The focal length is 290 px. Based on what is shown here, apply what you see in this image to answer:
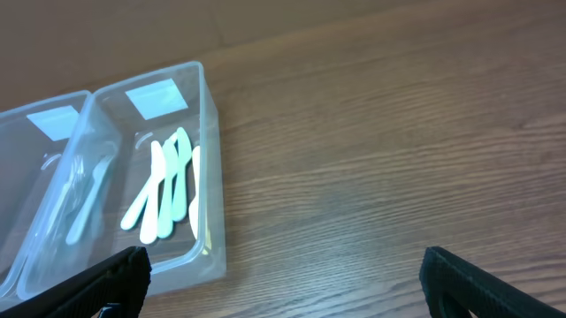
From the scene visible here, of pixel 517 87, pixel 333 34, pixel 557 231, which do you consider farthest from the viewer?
pixel 333 34

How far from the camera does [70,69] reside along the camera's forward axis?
64.8 cm

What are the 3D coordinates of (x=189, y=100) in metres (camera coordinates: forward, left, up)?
(0.491, 0.155, 0.099)

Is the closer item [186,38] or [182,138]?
[182,138]

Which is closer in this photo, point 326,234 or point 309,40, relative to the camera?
point 326,234

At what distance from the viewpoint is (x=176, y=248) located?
0.369 metres

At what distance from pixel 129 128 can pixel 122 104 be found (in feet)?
0.182

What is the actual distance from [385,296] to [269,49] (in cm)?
50.2

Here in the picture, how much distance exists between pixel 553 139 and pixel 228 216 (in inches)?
16.43

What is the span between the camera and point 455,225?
0.314 meters

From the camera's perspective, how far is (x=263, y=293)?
315 millimetres

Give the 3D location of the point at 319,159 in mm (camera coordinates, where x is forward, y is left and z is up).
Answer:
(406, -55, -2)

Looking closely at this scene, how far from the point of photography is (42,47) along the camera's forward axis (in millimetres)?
601

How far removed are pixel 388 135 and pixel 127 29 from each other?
55.9 cm

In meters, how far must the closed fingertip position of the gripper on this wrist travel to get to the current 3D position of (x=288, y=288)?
0.243

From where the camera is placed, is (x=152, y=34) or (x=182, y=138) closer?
(x=182, y=138)

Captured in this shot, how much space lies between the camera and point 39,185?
50.1 centimetres

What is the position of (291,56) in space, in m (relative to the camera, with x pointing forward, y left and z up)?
(0.569, -0.022, 0.201)

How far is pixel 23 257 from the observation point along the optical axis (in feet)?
0.957

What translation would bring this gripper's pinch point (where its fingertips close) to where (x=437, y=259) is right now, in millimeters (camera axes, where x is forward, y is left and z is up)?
(-10, -47, 4)

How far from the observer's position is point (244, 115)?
0.495 metres

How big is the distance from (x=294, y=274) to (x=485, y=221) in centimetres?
21.7

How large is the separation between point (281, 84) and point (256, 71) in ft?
0.241

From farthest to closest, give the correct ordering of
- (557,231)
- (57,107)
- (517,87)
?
(57,107) > (517,87) > (557,231)

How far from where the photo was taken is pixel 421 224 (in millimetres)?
322

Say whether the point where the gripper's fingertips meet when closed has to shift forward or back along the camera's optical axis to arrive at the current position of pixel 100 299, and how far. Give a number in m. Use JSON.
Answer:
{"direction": "back", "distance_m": 0.023}

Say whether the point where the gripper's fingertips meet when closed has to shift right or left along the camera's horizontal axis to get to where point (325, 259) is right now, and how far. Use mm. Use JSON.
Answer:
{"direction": "right", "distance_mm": 51}
